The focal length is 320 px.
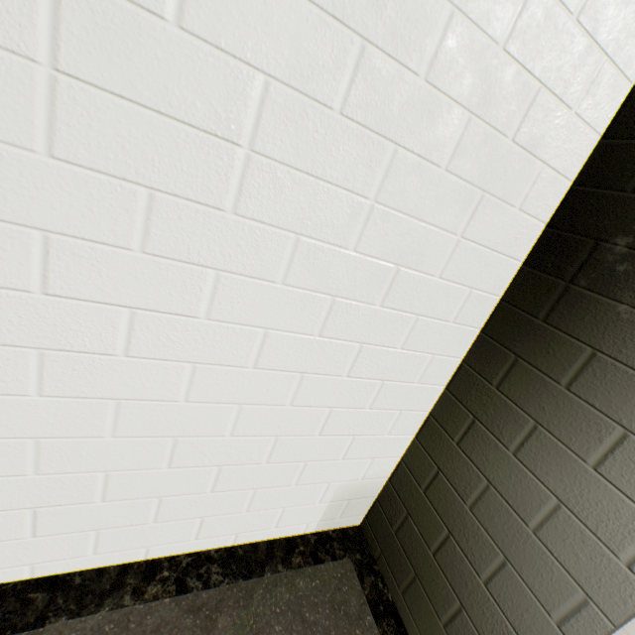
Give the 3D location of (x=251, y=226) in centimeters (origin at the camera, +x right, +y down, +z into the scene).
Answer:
(-19, -26, 90)

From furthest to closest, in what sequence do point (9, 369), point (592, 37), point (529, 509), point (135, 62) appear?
point (529, 509), point (592, 37), point (9, 369), point (135, 62)

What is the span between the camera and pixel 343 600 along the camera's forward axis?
1575 millimetres

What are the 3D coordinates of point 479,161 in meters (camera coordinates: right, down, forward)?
(0.54, -0.52, 1.05)

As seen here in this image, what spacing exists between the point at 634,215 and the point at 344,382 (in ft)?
3.78

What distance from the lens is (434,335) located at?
1.38 meters

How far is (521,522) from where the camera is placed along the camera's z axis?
1.20 metres

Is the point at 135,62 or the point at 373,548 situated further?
the point at 373,548

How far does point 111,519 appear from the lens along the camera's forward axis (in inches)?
49.5

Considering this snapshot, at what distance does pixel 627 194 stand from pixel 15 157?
1738 mm

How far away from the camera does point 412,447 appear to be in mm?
1714

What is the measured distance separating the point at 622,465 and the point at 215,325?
1.34 meters

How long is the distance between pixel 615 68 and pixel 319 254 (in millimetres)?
1169

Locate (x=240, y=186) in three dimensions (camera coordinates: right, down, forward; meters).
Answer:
(-0.20, -0.35, 0.84)

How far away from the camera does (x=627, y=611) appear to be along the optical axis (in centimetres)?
92

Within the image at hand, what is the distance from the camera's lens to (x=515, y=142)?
3.49 feet

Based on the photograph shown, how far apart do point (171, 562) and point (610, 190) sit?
2.35 metres

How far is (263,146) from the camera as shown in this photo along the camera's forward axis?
0.82 metres

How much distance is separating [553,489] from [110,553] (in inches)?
69.7

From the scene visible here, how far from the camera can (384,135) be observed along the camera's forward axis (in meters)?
0.91

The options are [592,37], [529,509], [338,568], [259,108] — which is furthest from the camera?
[338,568]

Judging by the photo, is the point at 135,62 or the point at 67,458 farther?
the point at 67,458

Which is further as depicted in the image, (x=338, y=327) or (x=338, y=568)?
(x=338, y=568)
